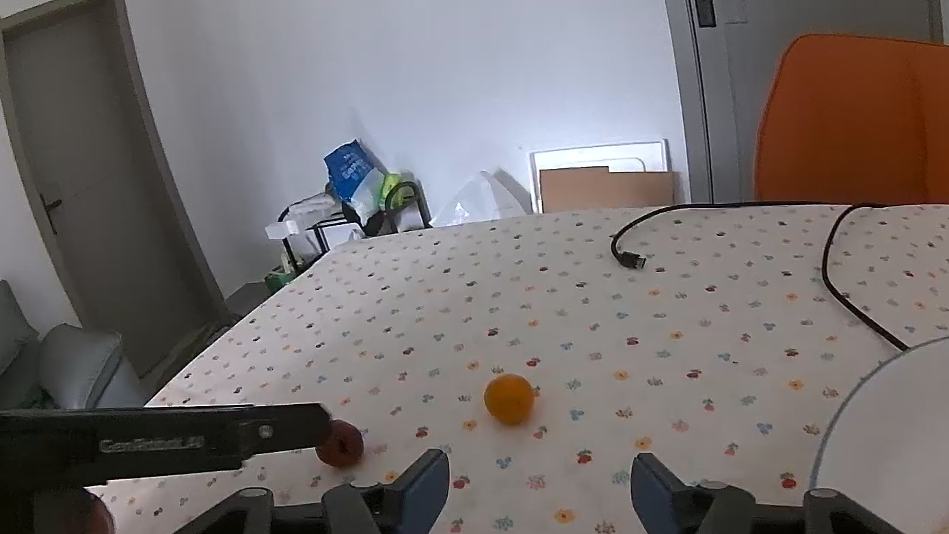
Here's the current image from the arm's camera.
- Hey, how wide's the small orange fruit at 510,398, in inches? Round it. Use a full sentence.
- The small orange fruit at 510,398 is roughly 1 in across.
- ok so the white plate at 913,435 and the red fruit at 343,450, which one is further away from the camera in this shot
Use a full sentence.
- Seen from the camera, of the white plate at 913,435 and the red fruit at 343,450 the further one is the red fruit.
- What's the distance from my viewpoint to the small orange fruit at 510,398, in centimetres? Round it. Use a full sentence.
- Looking through the camera, the small orange fruit at 510,398 is about 24 cm away.
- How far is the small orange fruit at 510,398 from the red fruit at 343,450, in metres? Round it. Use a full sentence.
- The Euclidean distance from the small orange fruit at 510,398 to the red fruit at 343,450 measures 0.09 m.
